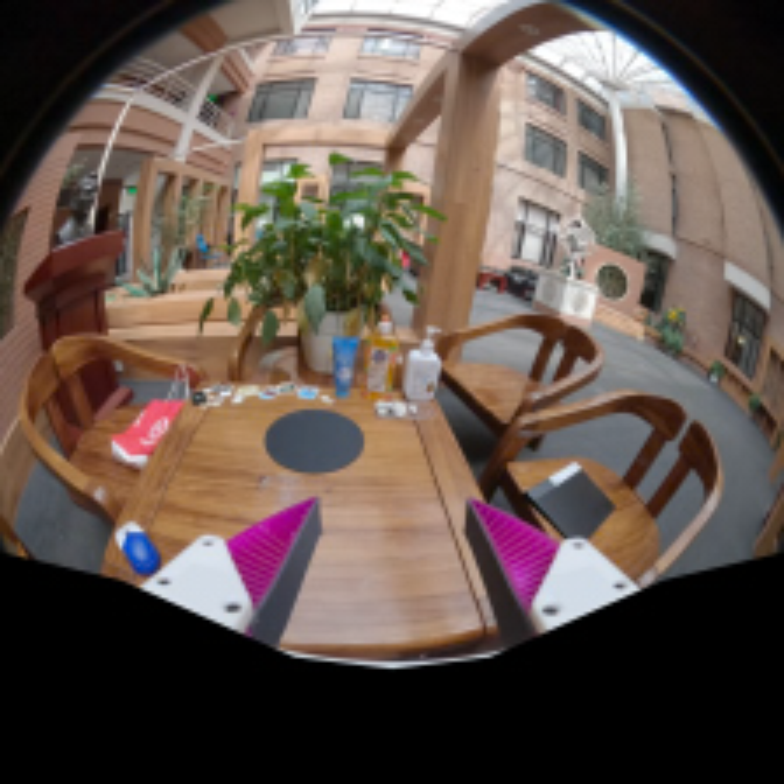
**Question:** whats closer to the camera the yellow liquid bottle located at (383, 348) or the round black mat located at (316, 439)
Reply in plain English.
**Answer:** The closer one is the round black mat.

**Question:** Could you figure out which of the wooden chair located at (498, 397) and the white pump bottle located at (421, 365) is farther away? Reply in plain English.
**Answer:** The farther one is the wooden chair.

